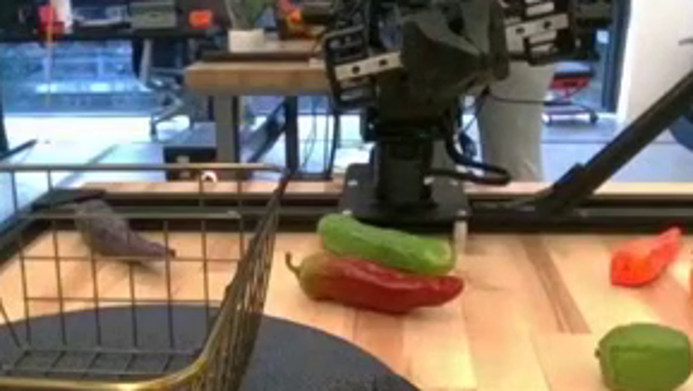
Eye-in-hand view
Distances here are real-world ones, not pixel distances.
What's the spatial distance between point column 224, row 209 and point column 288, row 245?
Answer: Looks like 11.7 cm.
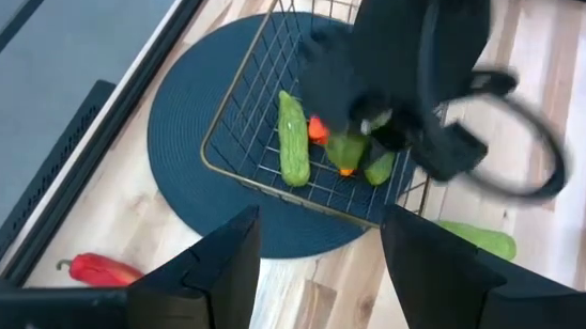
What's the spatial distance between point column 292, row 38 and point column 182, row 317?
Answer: Looks like 53.9 cm.
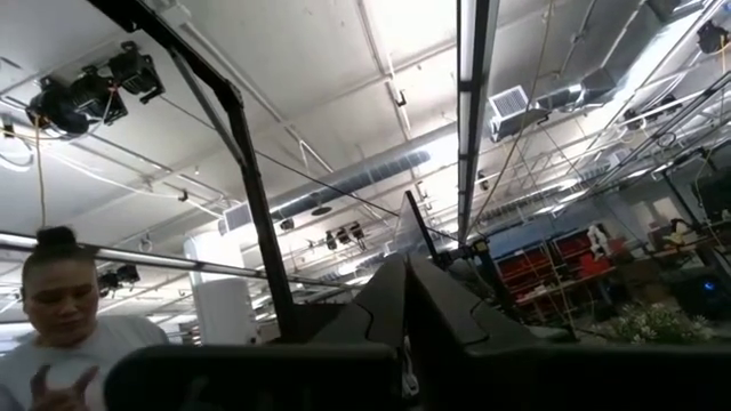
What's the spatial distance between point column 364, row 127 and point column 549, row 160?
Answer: Looks like 270.0 cm.
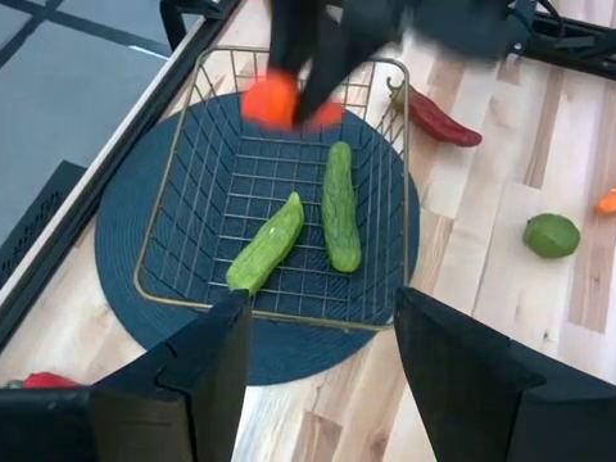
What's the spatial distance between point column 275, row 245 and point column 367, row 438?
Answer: Looks like 21.0 cm.
